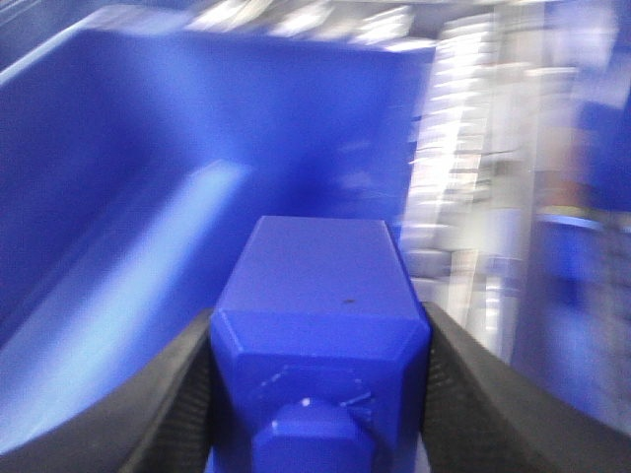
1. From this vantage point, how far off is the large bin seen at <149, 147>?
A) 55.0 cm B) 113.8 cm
A
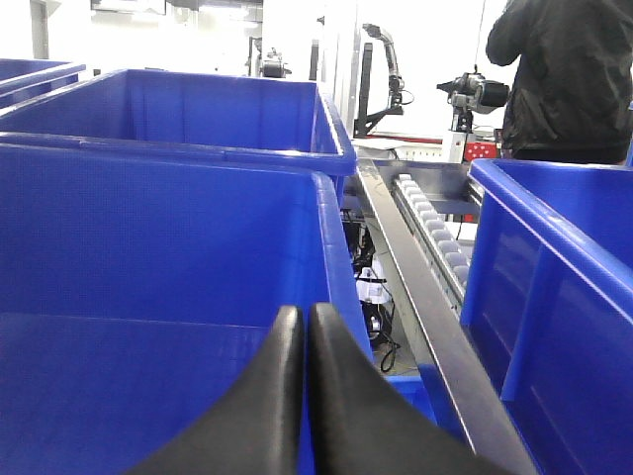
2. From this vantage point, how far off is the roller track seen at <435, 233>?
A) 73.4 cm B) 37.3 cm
A
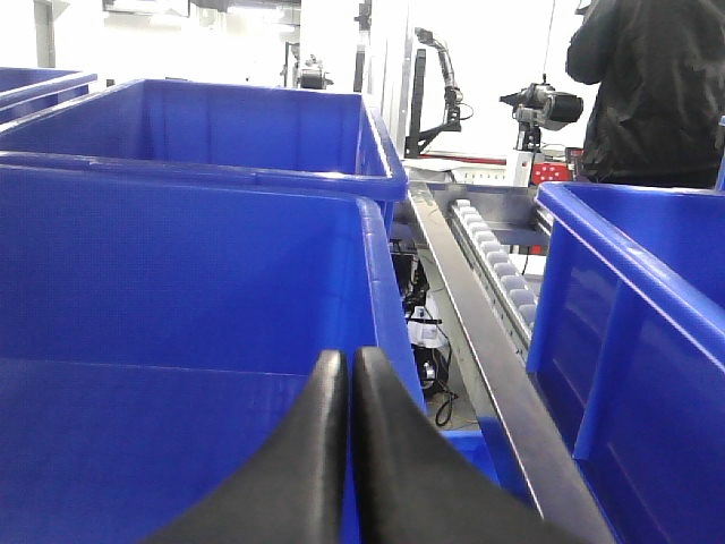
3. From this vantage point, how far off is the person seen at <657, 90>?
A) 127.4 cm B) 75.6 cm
A
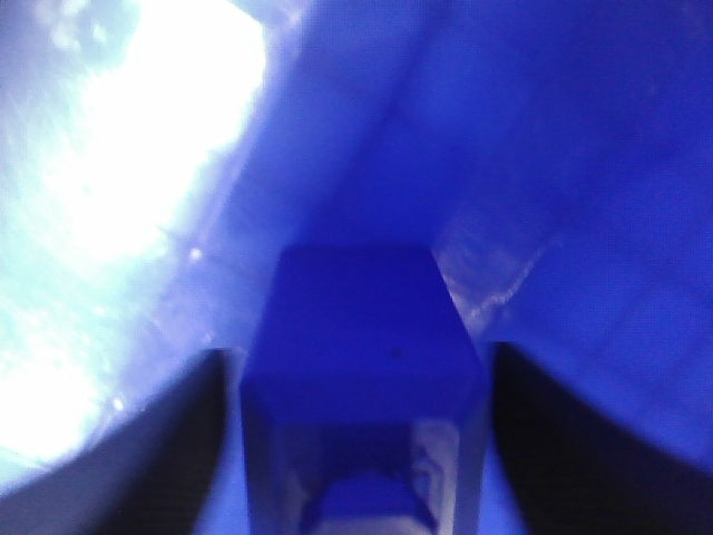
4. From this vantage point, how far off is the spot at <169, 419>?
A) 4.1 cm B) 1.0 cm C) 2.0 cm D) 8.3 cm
D
